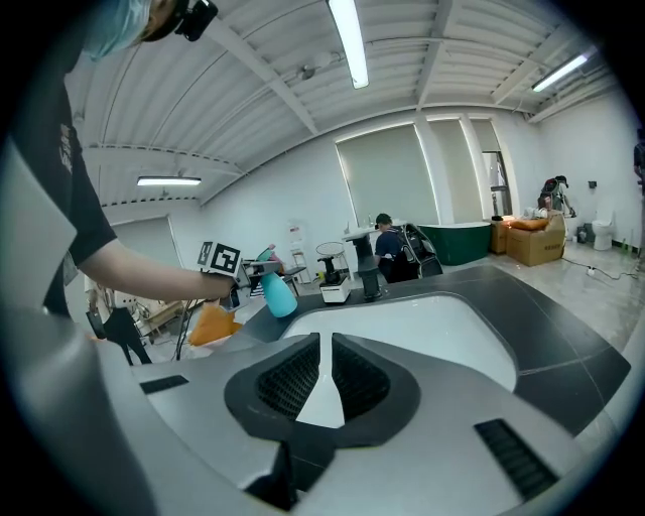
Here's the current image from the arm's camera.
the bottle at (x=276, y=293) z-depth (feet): 1.4
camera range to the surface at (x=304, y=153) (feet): 8.8
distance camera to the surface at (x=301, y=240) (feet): 9.9
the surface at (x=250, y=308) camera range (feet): 8.5
